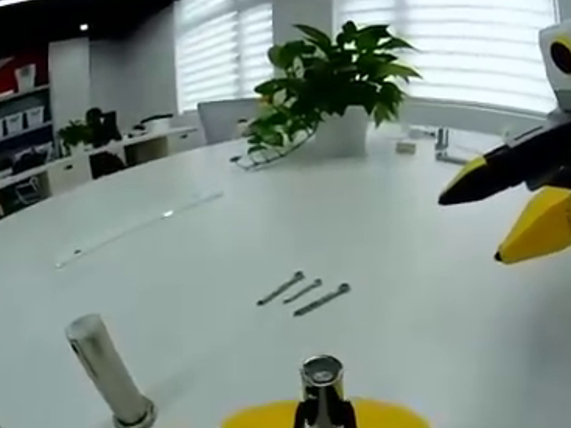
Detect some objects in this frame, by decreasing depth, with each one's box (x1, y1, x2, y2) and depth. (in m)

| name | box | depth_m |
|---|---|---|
| computer monitor | [86, 107, 121, 148] | 2.852 |
| green potted plant | [59, 120, 92, 154] | 2.441 |
| gray mesh chair | [198, 98, 260, 145] | 1.535 |
| green potted plant | [246, 20, 420, 156] | 0.708 |

